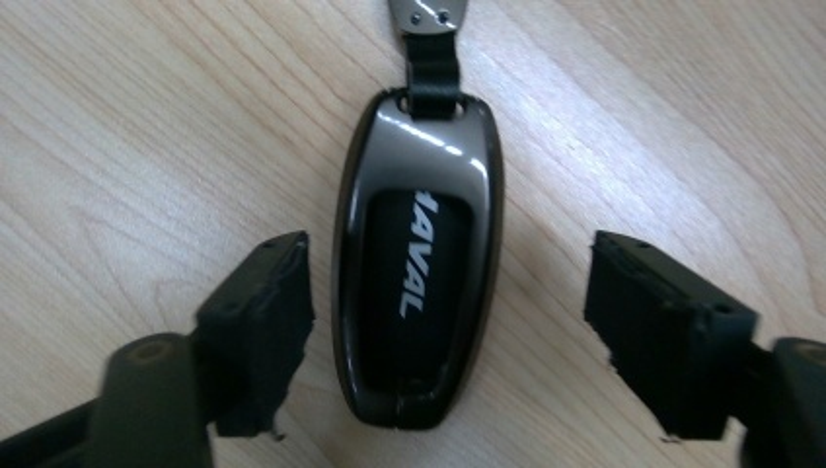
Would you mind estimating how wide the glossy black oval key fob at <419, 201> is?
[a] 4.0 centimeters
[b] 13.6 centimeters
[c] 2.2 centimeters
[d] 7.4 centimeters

a

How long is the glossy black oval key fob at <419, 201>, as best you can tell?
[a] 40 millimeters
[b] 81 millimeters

b

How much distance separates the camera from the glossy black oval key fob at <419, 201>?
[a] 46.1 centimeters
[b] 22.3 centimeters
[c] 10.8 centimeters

c

